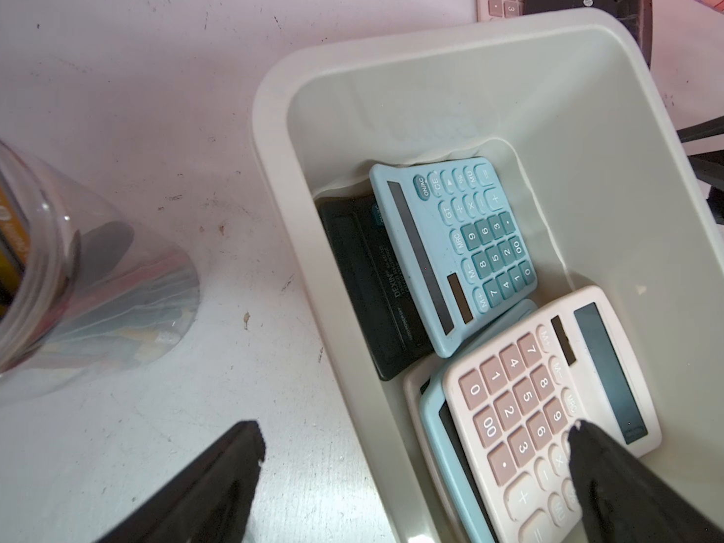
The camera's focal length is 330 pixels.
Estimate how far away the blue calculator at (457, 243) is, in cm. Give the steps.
Real span ~ 11.2 cm
Edge pixels: (426, 164), (489, 322)
Apparent span = sqrt((489 - 426)**2 + (322 - 164)**2) = 170 px
Distance = focal length * real span / apparent span = 330 * 11.2 / 170 = 21.7 cm
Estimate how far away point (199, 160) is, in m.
0.238
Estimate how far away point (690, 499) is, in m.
0.202
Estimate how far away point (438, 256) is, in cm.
21.7
